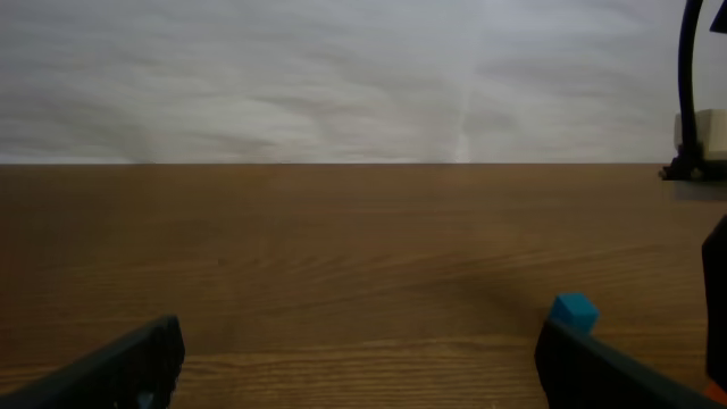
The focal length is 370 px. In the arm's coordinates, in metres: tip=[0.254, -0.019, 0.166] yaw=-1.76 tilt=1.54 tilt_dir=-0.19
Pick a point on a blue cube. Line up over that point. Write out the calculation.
Blue cube: pixel (576, 310)
Where the gripper would land: below the image
Error right in the image: about 0.188 m
Error up in the image: about 0.183 m
Image right, in the arm's axes = (cos(yaw), sin(yaw)) = (cos(-1.76), sin(-1.76)) = (-0.188, -0.982)
Image up, in the arm's axes = (-sin(yaw), cos(yaw)) = (0.982, -0.188)
Move = error right * image right + error up * image up = 0.188 * (-0.188, -0.982) + 0.183 * (0.982, -0.188) = (0.144, -0.219) m
Target = tip + move = (0.254, -0.019) + (0.144, -0.219) = (0.398, -0.238) m
Length of the move = sqrt(0.144^2 + (-0.219)^2) = 0.262 m
Lined up already (within 0.02 m)? 0.262 >= 0.02, so no
